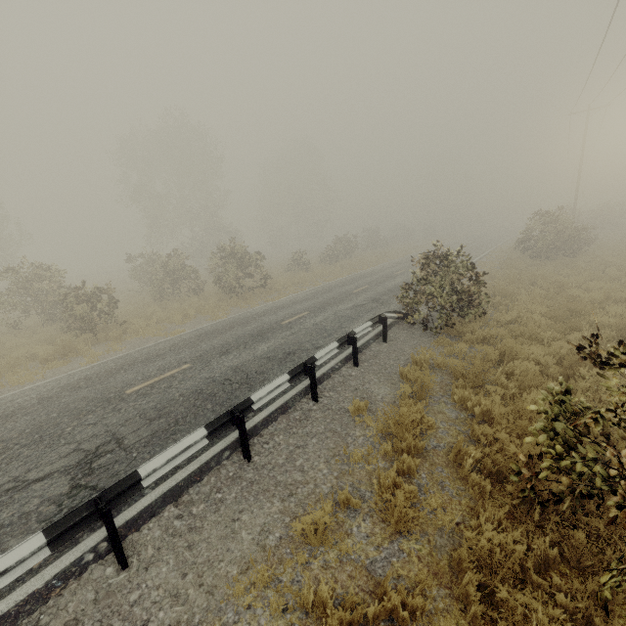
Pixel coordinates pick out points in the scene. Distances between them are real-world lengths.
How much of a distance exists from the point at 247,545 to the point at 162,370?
6.16 metres

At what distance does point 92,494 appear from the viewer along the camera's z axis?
4633 millimetres

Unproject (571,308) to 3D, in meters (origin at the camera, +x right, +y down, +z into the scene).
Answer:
(8.61, -0.15, 10.42)

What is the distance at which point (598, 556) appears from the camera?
3.27 metres

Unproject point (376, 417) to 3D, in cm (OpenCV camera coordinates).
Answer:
(124, 205, 615)

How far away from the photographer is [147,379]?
8.32 meters

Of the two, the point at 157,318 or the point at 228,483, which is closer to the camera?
the point at 228,483

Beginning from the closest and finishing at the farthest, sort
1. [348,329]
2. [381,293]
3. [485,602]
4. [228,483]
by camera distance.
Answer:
[485,602], [228,483], [348,329], [381,293]

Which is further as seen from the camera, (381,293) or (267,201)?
(267,201)

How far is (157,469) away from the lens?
4.30 meters

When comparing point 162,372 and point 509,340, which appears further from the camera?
point 162,372

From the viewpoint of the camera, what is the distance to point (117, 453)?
5.47 metres

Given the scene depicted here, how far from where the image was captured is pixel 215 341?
35.6 ft

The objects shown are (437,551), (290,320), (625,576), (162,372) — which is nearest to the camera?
(625,576)

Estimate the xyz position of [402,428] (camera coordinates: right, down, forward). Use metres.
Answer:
(1.49, 1.93, 5.21)

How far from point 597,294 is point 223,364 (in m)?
13.0

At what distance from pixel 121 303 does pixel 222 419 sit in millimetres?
20188

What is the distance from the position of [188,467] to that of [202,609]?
2.12 meters

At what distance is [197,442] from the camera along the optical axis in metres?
4.79

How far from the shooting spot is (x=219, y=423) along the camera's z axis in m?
5.03

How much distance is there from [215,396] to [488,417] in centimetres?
562

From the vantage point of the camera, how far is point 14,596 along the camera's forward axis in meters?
3.38

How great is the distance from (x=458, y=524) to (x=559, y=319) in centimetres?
876
